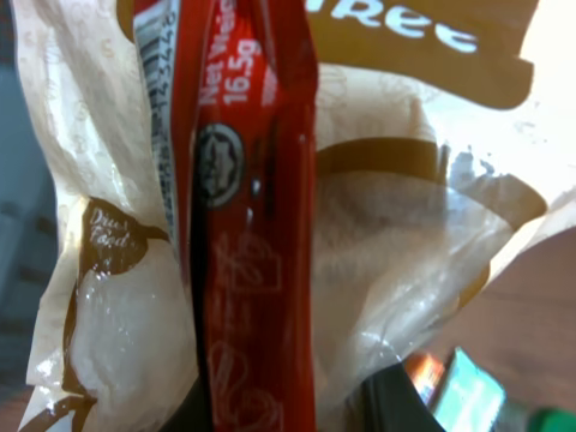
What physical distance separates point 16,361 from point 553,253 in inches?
28.48

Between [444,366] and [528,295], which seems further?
[528,295]

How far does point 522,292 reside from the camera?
21.77 inches

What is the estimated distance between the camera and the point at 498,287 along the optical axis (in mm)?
550

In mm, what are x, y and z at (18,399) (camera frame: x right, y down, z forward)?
(-296, 201, 425)

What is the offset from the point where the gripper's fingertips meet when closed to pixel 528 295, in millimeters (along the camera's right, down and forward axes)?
(346, 81, 458)

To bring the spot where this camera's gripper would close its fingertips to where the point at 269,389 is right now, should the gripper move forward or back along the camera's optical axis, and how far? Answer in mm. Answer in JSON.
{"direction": "back", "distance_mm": 35}

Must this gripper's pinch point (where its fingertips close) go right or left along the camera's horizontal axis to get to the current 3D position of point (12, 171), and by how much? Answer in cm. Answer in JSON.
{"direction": "left", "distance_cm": 32.6}

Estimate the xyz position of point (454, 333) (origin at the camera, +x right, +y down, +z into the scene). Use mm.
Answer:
(224, 158, 522)

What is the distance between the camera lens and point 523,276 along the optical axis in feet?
1.84

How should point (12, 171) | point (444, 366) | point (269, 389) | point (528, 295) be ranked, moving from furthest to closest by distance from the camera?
point (528, 295)
point (444, 366)
point (12, 171)
point (269, 389)

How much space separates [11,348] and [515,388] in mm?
619

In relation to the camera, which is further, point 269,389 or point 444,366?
point 444,366

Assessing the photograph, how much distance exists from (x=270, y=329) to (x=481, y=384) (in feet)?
1.73

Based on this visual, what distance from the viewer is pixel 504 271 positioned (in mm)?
558

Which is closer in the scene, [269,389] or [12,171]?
[269,389]

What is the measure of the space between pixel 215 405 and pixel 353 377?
24 mm

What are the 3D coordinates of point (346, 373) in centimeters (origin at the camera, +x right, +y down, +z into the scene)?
(1.0, 2.8, 6.8)

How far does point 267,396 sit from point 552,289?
640 millimetres

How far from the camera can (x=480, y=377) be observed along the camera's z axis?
1.601 feet

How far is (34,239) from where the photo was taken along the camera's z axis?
0.44 meters

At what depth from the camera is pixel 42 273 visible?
44.2 centimetres

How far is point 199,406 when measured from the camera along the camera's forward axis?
61 mm

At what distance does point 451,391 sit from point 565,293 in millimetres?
244

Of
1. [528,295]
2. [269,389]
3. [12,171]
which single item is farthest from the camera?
[528,295]

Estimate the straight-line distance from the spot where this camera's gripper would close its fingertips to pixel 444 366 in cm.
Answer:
48.4

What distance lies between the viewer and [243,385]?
0.199 ft
